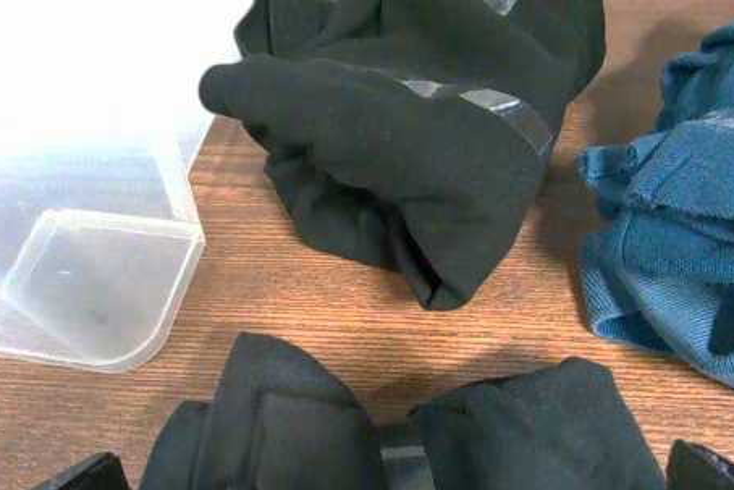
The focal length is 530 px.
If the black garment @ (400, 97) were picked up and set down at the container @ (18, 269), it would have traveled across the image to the left.
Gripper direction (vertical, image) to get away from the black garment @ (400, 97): down.
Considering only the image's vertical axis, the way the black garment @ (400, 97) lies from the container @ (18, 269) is up.
